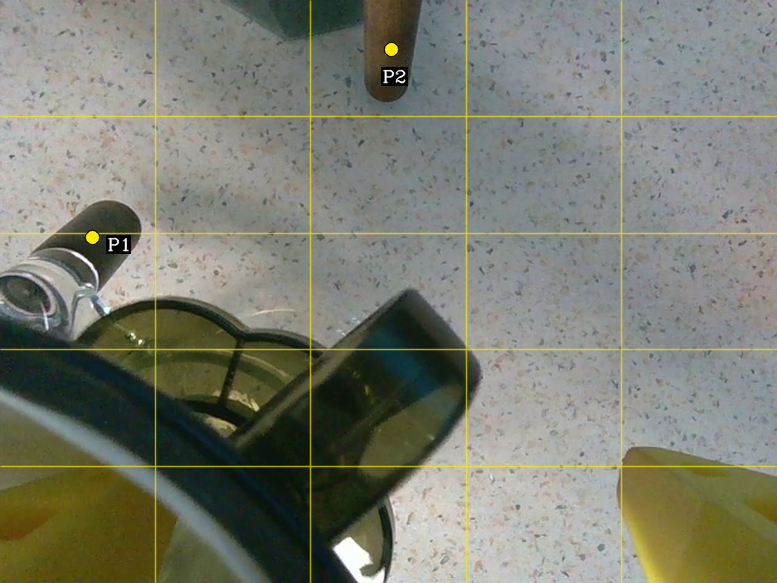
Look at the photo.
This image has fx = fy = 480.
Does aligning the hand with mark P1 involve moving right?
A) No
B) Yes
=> A
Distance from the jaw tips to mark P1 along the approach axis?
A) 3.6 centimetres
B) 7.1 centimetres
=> B
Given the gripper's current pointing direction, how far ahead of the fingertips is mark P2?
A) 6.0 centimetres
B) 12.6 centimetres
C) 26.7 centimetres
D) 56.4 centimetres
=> B
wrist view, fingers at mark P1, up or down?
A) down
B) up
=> B
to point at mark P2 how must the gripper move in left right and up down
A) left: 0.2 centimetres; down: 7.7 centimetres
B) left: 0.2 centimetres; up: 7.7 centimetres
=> B
